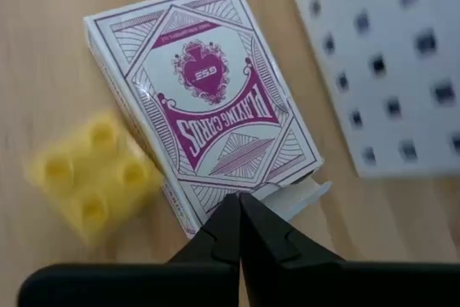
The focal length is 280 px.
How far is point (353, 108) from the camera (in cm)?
13.7
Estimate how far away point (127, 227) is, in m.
0.11
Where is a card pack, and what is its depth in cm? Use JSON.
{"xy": [206, 106], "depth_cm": 10.6}
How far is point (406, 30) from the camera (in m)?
0.10
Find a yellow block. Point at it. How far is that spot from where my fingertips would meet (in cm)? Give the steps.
Where the fingertips would meet: pixel (238, 204), depth ~ 11.0 cm
Yellow block: pixel (92, 176), depth ~ 8.6 cm
Forward = object depth - fingertip depth = 8.6 - 11.0 = -2.4 cm
Right of the fingertips ~ -4.8 cm
Down from the fingertips ~ -1.3 cm
Straight-line distance = sqrt(forward**2 + right**2 + down**2) = sqrt((-2.4)**2 + (-4.8)**2 + (-1.3)**2) = 5.5 cm
